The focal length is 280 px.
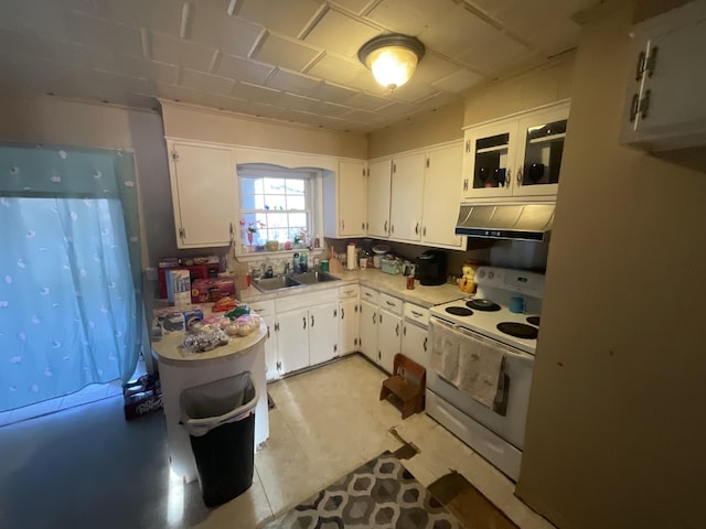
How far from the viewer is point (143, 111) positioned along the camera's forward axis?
8.00ft

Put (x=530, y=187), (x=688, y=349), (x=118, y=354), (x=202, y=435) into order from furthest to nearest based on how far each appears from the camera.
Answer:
(x=118, y=354), (x=530, y=187), (x=202, y=435), (x=688, y=349)

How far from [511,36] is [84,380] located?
3942 mm

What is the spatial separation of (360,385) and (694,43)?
2.83m

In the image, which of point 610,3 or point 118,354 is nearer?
point 610,3

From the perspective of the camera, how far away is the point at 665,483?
1.15 metres

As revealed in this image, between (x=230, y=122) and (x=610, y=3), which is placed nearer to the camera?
(x=610, y=3)

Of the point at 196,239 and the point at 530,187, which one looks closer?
the point at 530,187

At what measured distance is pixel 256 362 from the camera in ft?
5.96

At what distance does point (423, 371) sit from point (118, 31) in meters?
2.89

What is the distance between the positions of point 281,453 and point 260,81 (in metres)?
2.60

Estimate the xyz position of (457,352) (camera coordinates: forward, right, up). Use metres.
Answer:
(1.98, 0.73, -0.62)

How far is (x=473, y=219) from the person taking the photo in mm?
2152

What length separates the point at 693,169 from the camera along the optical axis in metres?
1.01

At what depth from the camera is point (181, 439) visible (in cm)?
167

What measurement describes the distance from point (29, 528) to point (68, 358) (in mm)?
1228

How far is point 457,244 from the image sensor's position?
95.7 inches

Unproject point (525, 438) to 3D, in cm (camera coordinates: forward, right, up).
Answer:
(163, 100, -101)

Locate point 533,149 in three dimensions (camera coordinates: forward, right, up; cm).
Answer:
(187, 120, 77)

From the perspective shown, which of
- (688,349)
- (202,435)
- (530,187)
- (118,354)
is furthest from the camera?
(118,354)

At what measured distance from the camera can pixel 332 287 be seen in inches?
116

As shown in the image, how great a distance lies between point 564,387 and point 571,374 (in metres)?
0.09

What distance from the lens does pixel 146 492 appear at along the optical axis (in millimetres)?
1689
